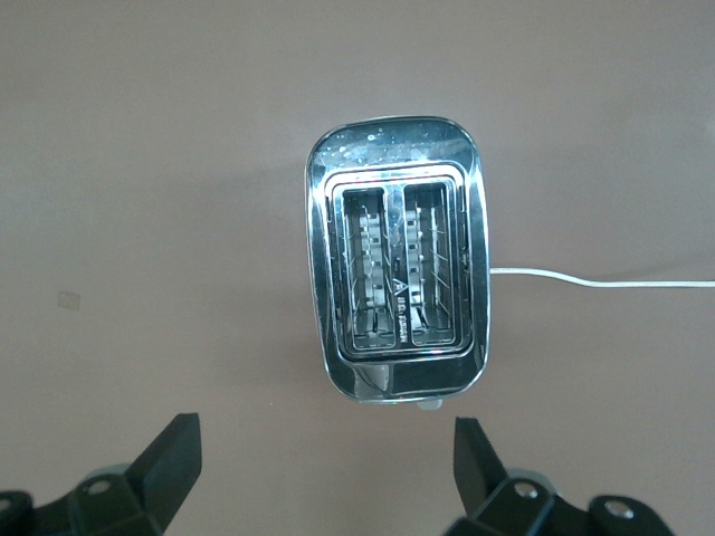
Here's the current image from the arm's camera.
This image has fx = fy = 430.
What's the additional depth of pixel (123, 350) compared with pixel (197, 467), in centimeters? Answer: My estimate is 42.6 centimetres.
distance from camera to pixel (63, 251), in centimeters? Answer: Looks like 56.3 centimetres.
Tell me the distance from the viewpoint to pixel (385, 513). Give it in centimeters. Answer: Estimated at 59.9 centimetres.
Give me the direct distance from pixel (180, 80) to pixel (197, 467). Give it in centimeters. Answer: I'd say 51.6 centimetres.
